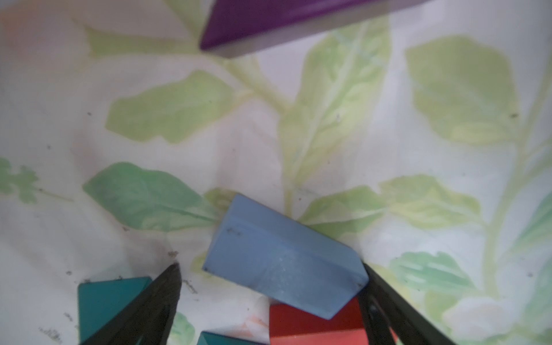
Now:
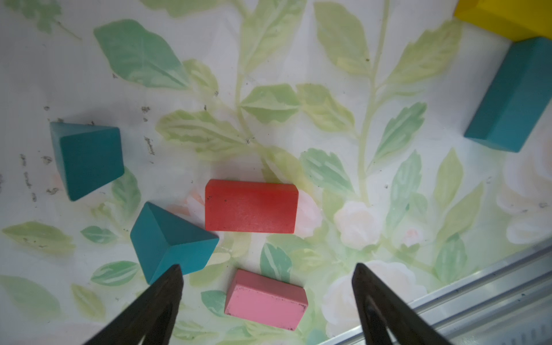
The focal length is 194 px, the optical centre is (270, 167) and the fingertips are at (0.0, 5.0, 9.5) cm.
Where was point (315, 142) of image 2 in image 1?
[413, 245]
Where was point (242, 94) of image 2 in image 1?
[295, 212]
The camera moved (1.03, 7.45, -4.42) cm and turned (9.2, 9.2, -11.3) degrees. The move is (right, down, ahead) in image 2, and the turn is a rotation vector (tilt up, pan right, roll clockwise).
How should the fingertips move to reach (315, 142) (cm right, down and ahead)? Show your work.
Same point in image 1: (413, 245)
Lens distortion: small
Corrected for the turn = (413, 245) rotated by (-9.2, -9.2, 11.3) degrees = (360, 298)
Parallax in y = 298 - 142 = 156 px
Pixels from centre = 298 - 167 = 131 px
Depth = (focal length × move down - pixels from centre × move ahead) / parallax = (194 × 7.45 - 131 × (-4.42)) / 156 = (1445.3 - (-579.02)) / 156 = 2024.32 / 156 = 13.0 cm
Right of the camera = (x - centre x) × depth / focal length = (315 - 270) × 13.0 / 194 = 3.0 cm
Down from the camera = (y - centre y) × depth / focal length = (142 - 167) × 13.0 / 194 = -1.7 cm
Offset = (right, down, depth) - fingertips = (3.0, -1.7, 13.0) - (0.0, 5.0, 9.5) = (3.0, -6.7, 3.5) cm
Would closing now pinch that exact spot? no
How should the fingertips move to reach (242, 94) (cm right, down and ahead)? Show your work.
Same point in image 1: (295, 212)
Lens distortion: small
Corrected for the turn = (295, 212) rotated by (-9.2, -9.2, 11.3) degrees = (251, 247)
Parallax in y = 247 - 94 = 153 px
Pixels from centre = 247 - 167 = 80 px
Depth = (focal length × move down - pixels from centre × move ahead) / parallax = (194 × 7.45 - 80 × (-4.42)) / 153 = (1445.3 - (-353.6)) / 153 = 1798.9 / 153 = 11.8 cm
Right of the camera ≈ -1.7 cm
Down from the camera ≈ -4.2 cm
Offset = (right, down, depth) - fingertips = (-1.7, -4.2, 11.8) - (0.0, 5.0, 9.5) = (-1.7, -9.2, 2.3) cm
Would closing now pinch that exact spot? no
